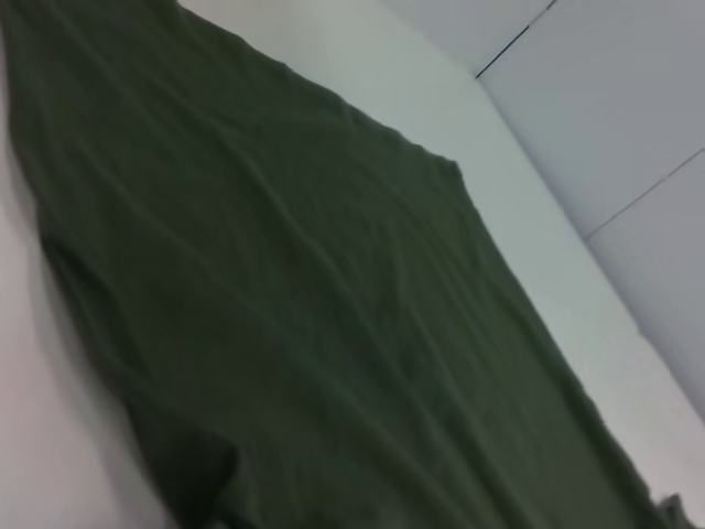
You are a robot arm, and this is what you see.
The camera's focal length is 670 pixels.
The photo places the point at (627, 176) at a depth of 1.062 m.
For the point at (614, 177) versus the point at (582, 321), closer to the camera is the point at (582, 321).
In camera coordinates, the point at (99, 477) has a depth of 0.234 m.
The point at (538, 128) lies at roughly 1.185 m from the camera.
